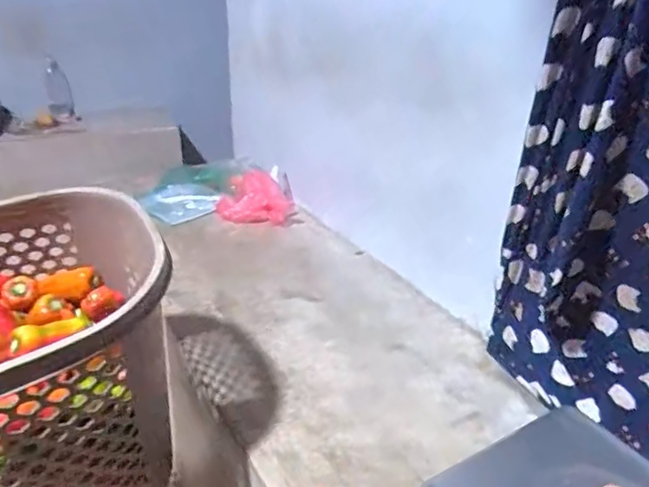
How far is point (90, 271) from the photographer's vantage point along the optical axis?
694mm

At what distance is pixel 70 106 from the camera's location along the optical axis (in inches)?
93.12

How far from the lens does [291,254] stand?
110.5 centimetres

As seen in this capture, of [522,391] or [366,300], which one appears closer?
[522,391]

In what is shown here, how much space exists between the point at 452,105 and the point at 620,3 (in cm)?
74.3

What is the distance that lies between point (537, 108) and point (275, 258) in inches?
23.03

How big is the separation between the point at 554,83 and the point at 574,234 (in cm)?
17.3

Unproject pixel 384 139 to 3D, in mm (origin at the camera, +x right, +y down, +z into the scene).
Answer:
(162, -283, 1384)

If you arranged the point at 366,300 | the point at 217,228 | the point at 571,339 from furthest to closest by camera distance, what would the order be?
the point at 217,228 > the point at 366,300 > the point at 571,339

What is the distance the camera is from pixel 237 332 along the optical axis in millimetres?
841

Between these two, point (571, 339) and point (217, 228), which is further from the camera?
point (217, 228)

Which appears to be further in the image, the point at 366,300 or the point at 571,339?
the point at 366,300

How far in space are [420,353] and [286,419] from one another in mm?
259

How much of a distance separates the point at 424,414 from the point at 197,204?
786 millimetres

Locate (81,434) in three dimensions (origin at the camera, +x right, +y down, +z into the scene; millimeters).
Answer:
(-254, 200, 534)

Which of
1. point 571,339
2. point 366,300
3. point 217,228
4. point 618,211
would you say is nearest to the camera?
point 618,211

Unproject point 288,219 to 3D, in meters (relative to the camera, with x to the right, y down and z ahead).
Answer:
(-0.088, -0.058, 1.236)

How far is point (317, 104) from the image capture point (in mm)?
1411

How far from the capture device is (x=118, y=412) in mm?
562

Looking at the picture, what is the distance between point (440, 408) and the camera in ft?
2.35

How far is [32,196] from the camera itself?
0.66 m

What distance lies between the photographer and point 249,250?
43.07 inches
